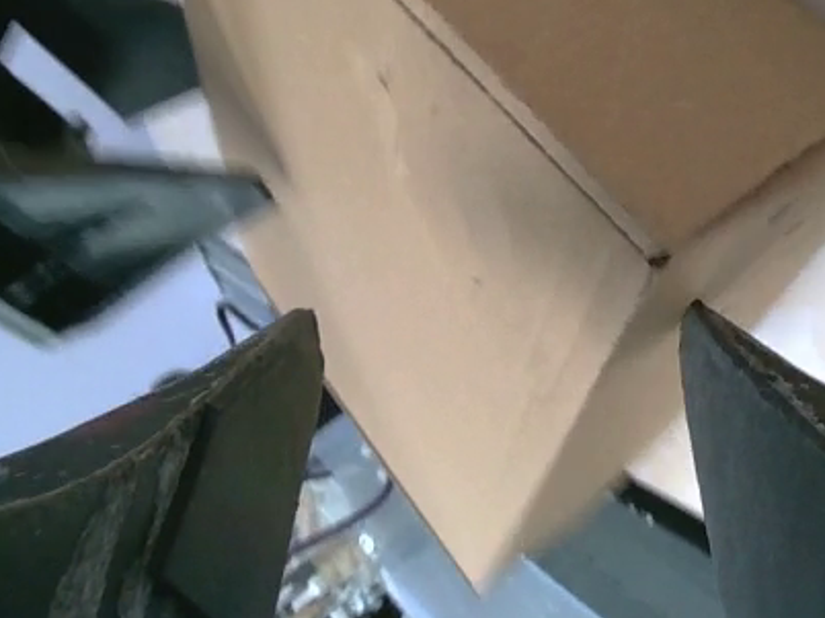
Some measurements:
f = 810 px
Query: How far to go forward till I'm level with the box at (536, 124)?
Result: 10 mm.
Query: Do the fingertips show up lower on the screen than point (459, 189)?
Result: Yes.
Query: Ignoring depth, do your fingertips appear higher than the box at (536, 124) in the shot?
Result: No.
